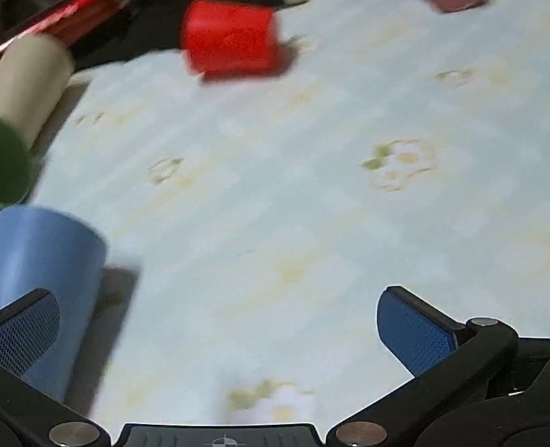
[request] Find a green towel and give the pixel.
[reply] Green towel not found
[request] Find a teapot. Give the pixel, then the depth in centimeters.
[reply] Not in view
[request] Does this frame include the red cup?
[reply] Yes
